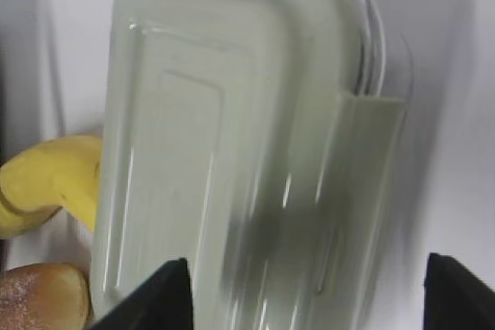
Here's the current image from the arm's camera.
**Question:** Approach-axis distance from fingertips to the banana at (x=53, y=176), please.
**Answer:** around 0.135 metres

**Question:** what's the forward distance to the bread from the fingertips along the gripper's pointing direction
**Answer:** around 0.132 metres

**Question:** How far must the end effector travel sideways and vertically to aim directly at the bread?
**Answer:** left: 0.147 metres, down: 0.104 metres

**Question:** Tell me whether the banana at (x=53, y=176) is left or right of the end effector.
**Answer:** left

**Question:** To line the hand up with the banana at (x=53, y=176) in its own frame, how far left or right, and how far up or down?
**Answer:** left: 0.122 metres, down: 0.028 metres

